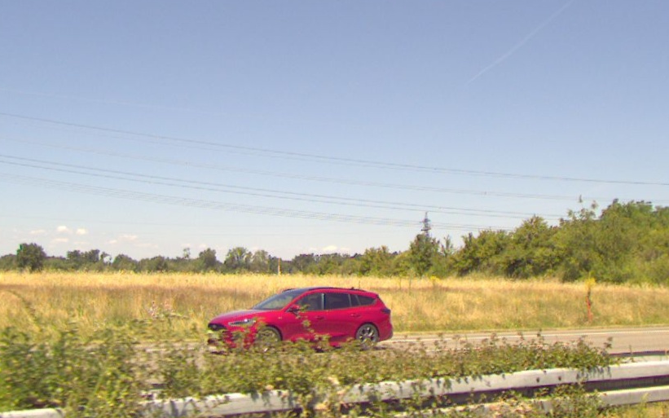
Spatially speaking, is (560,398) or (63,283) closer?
(560,398)

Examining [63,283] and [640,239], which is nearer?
[63,283]

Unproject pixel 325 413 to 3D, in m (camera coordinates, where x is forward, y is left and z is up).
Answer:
(3.77, 0.04, -0.94)

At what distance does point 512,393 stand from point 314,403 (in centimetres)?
158

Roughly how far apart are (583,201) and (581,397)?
7915cm

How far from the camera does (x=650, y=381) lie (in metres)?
6.27

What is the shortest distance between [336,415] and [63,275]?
29.0 meters

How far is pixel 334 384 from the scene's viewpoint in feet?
15.2

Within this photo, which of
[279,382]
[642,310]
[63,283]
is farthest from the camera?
[642,310]

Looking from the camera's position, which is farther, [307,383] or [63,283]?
[63,283]

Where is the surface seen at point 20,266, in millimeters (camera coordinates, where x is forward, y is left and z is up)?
(36134, 14516, -2572)

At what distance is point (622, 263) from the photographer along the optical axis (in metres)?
71.5

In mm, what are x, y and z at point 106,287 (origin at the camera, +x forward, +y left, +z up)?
(27532, 8019, -2617)

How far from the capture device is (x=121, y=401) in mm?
3717

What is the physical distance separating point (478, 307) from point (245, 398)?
100 ft

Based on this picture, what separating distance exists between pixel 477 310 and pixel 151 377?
30.2m

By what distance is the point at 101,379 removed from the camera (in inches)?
165

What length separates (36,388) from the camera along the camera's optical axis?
3.75 metres

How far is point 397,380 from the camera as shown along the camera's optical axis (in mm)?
4938

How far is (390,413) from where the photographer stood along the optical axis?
4744 millimetres

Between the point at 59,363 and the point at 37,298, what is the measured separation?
75.2 feet

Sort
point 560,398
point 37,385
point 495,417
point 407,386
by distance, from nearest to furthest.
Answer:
point 37,385
point 407,386
point 495,417
point 560,398

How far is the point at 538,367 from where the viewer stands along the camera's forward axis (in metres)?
5.63
